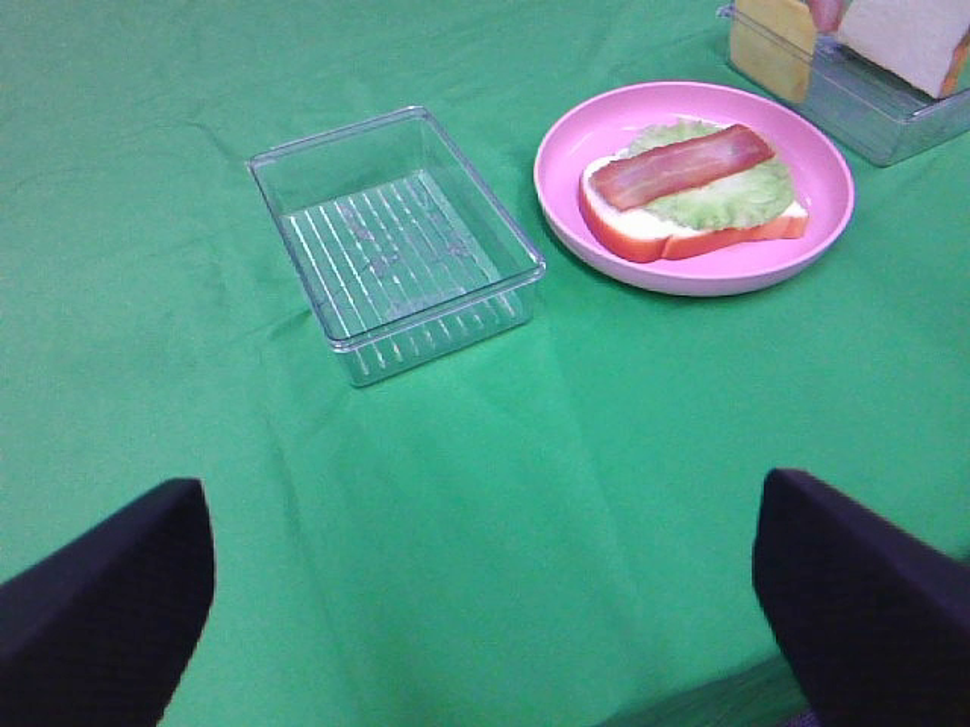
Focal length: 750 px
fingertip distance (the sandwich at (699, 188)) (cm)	43
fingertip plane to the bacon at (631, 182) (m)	0.40
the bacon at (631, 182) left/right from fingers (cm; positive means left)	-11
